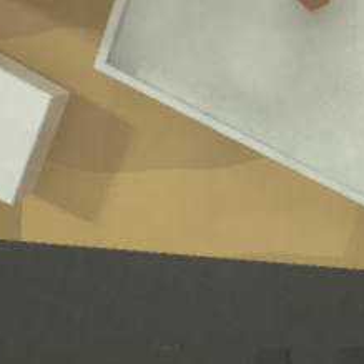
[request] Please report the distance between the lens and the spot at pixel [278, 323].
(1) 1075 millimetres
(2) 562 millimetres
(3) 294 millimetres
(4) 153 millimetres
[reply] 3
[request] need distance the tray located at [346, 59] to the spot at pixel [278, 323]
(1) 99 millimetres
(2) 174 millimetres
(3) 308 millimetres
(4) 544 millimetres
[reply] 2
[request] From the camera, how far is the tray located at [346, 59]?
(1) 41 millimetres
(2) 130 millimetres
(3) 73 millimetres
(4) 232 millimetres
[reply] 4
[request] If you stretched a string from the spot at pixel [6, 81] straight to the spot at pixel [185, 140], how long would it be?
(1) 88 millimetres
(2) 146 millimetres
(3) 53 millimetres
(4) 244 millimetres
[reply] 1
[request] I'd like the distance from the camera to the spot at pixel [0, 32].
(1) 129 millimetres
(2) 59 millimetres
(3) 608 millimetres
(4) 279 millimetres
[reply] 4
